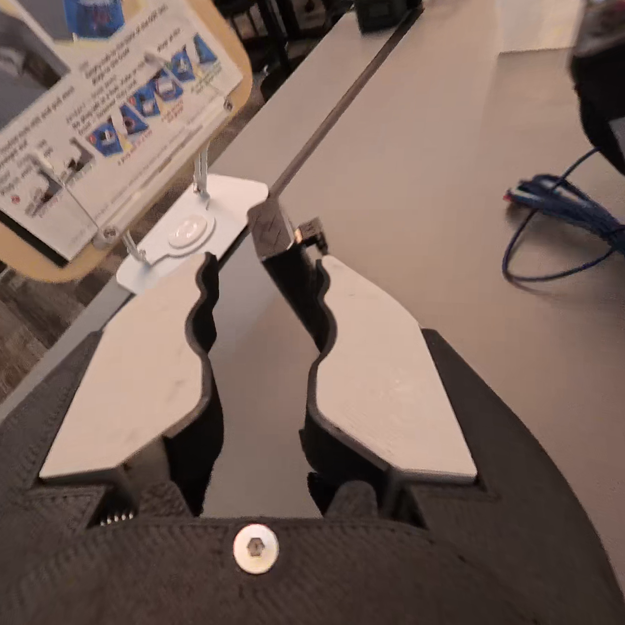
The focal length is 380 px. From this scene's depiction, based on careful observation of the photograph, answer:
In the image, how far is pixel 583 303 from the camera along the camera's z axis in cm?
31.7

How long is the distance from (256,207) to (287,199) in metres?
0.267

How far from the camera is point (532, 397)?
296mm

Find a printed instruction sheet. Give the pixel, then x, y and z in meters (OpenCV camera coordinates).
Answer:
[12,28], at (-0.254, -0.240, 0.274)

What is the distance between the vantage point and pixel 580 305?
318 mm

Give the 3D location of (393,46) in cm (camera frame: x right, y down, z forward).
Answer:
(12.8, -43.3, 60.3)

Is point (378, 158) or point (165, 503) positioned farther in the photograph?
point (378, 158)

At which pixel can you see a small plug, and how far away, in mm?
(311, 227), 251 mm

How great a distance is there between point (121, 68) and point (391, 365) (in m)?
0.406

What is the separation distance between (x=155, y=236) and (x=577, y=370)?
0.512m

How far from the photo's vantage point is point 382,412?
0.251 ft

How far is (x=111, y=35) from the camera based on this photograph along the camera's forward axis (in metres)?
0.323

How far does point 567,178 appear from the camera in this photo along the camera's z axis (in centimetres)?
37.5

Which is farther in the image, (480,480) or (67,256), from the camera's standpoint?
(67,256)

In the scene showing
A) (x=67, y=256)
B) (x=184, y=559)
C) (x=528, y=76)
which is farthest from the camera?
(x=528, y=76)

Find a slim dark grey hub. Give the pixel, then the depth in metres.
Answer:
(271, 234), 0.225 metres

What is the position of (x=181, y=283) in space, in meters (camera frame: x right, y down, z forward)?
(-0.039, -0.009, 0.106)

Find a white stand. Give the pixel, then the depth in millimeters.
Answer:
(231, 195), 537 millimeters

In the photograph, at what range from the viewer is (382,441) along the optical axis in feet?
0.234

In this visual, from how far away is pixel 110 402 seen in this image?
71mm

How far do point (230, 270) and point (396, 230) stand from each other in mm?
202
